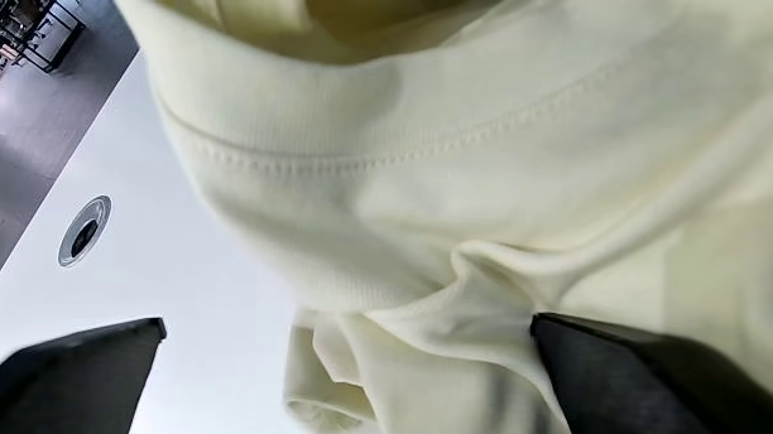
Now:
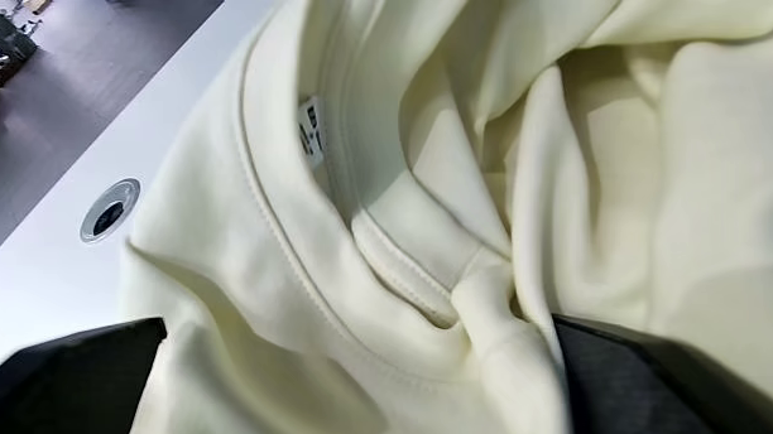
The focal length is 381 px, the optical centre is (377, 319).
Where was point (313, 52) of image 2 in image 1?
out of view
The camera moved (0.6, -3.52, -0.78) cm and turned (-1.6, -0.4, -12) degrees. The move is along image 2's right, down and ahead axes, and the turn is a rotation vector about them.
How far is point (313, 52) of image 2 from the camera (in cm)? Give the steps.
Same point in image 1: out of view, so can't triangulate
Depth ≈ 8.9 cm
